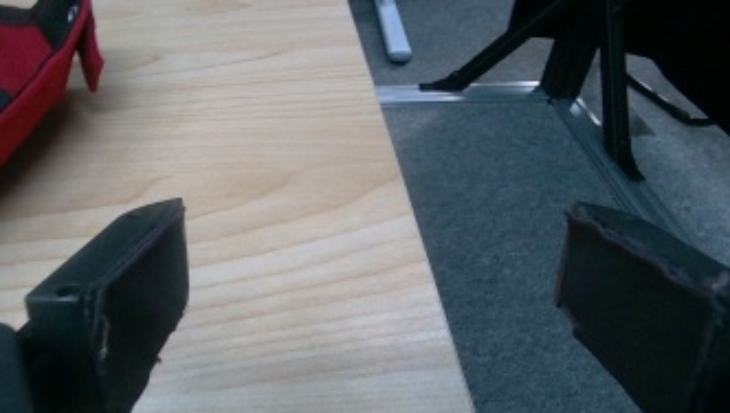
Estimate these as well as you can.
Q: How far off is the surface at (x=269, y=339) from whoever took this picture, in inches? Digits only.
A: 5.2
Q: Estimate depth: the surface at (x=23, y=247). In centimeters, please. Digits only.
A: 14.8
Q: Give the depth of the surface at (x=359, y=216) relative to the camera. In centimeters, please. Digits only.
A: 16.8
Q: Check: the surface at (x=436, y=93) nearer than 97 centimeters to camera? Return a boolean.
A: false
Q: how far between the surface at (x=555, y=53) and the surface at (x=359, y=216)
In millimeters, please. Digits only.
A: 1273
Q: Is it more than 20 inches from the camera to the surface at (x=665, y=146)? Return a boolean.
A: true
